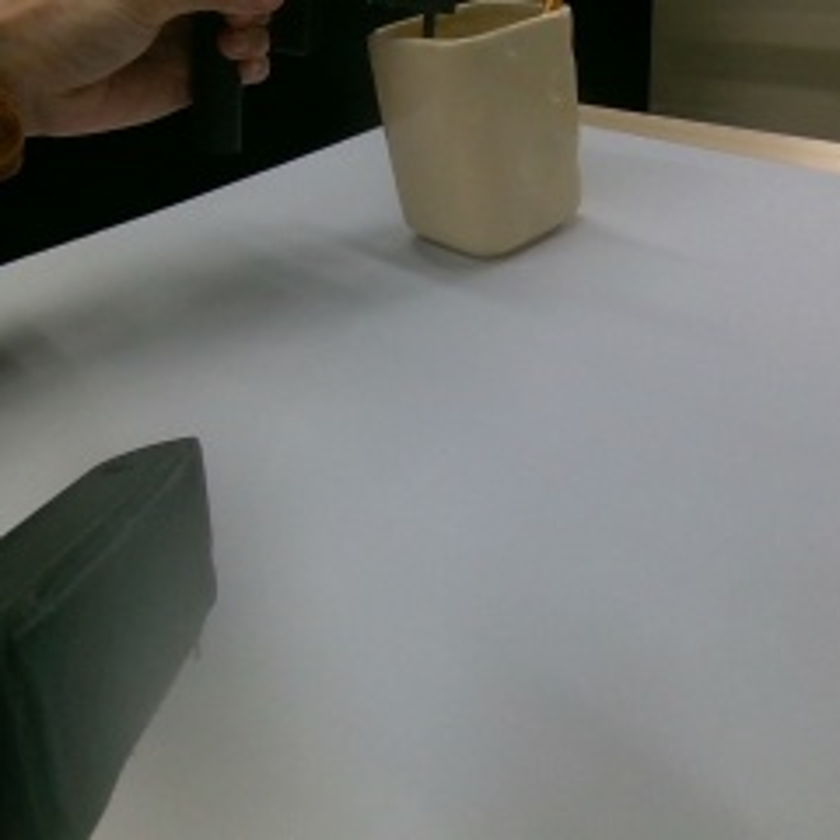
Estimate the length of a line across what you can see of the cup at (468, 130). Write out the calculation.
True span ~ 9.9 cm
Opposite edges: (386, 139), (577, 119)
Span in the image = sqrt((577 - 386)**2 + (139 - 119)**2) = 192 px
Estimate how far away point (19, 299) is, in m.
0.457
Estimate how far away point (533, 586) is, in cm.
22.5
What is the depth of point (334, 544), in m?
0.251
